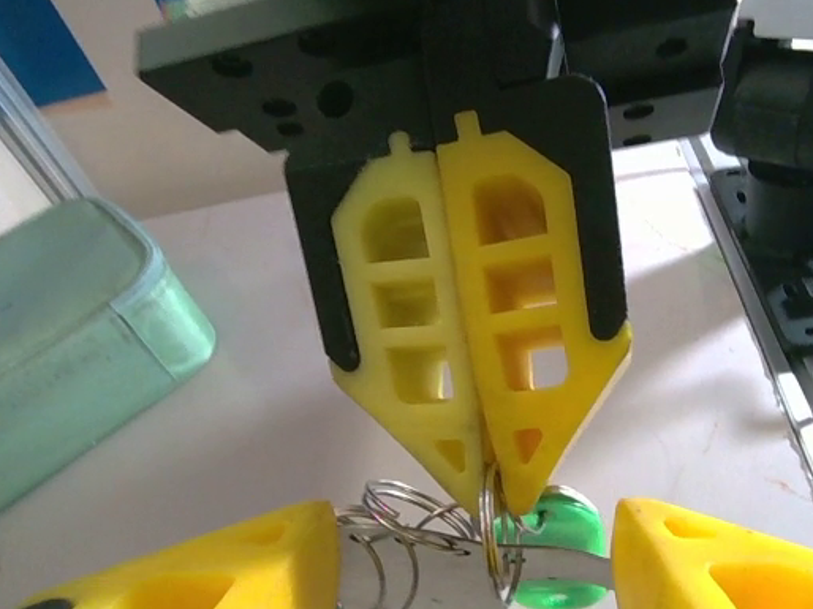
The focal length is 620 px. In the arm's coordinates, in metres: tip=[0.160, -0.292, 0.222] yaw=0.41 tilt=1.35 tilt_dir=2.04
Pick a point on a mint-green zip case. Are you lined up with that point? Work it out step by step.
Mint-green zip case: at (78, 325)
Going straight down, the gripper lands at: (503, 588)
Error right in the image ≈ -0.305 m
Error up in the image ≈ 0.261 m
Image right, in the arm's axes = (cos(yaw), sin(yaw)) = (cos(0.41), sin(0.41)) = (0.917, 0.399)
Image up, in the arm's axes = (-sin(yaw), cos(yaw)) = (-0.399, 0.917)
Move = error right × image right + error up × image up = -0.305 × (0.917, 0.399) + 0.261 × (-0.399, 0.917) = (-0.384, 0.118) m
Goal = tip + move = (0.160, -0.292) + (-0.384, 0.118) = (-0.224, -0.174) m
Length of the move = √((-0.384)² + 0.118²) = 0.402 m
Lined up (within 0.02 m)? 0.402 ≥ 0.02, so no
